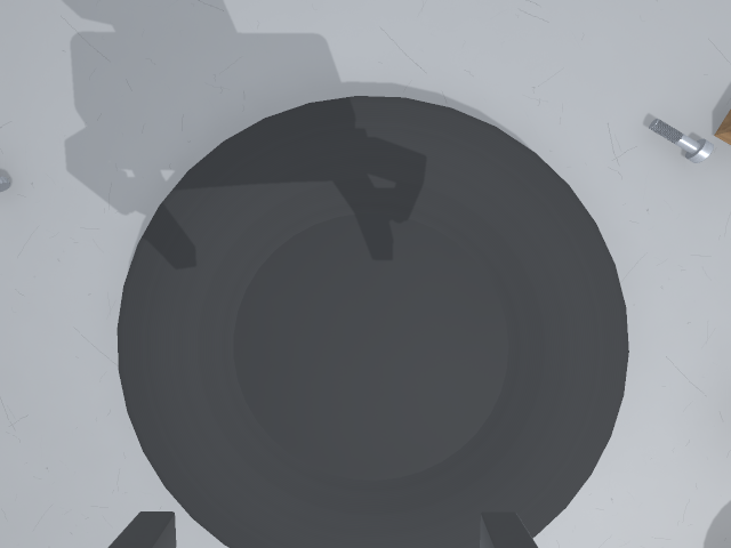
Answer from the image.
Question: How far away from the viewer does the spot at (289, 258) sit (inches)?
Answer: The z-distance from the camera to the spot at (289, 258) is 9.5 in.

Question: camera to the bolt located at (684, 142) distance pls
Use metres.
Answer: The distance from the camera to the bolt located at (684, 142) is 0.224 m.

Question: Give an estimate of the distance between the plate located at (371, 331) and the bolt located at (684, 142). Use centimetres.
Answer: Taking depth into account, the plate located at (371, 331) and the bolt located at (684, 142) are 18.8 cm apart.

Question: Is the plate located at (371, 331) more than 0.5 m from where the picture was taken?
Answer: No.

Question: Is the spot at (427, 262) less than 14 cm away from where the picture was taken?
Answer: No.

